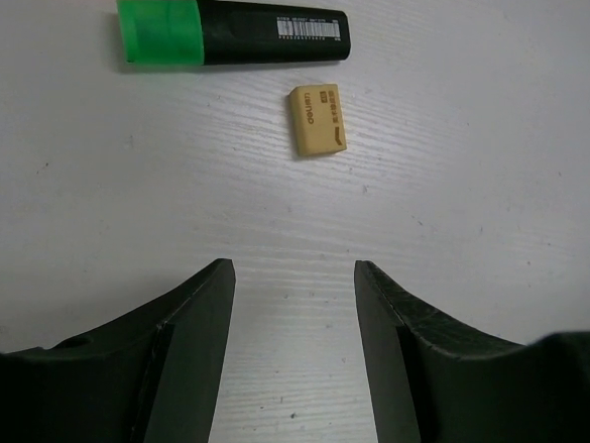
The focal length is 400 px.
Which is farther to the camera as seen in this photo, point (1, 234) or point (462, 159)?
point (462, 159)

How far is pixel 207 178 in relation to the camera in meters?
0.18

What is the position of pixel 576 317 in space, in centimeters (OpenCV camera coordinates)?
(19.3, 6.6, 26.1)

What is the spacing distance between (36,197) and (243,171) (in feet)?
0.28

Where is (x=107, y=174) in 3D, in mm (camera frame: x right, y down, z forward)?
(-81, -20, 173)

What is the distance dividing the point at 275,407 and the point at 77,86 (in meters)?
0.17

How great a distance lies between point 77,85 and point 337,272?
0.15 metres

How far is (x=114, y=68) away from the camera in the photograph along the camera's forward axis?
17.3 centimetres

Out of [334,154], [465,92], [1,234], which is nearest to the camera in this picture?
[1,234]

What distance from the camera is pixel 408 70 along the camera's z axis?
0.713 feet

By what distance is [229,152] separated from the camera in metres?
0.19

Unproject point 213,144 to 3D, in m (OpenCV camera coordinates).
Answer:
(-0.038, -0.036, 0.186)

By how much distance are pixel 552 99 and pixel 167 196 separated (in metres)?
0.25

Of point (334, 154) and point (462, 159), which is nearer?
point (334, 154)

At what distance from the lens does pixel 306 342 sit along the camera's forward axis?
0.20 metres

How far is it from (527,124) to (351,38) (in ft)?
0.42

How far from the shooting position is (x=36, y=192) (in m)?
0.17

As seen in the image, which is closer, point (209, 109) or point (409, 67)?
point (209, 109)

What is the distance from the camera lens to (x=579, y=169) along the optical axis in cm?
25.9

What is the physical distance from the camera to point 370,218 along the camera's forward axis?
21.1 cm

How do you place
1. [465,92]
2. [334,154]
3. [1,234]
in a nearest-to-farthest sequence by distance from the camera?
1. [1,234]
2. [334,154]
3. [465,92]

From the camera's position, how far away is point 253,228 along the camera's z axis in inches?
7.57

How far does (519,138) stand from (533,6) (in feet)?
0.28
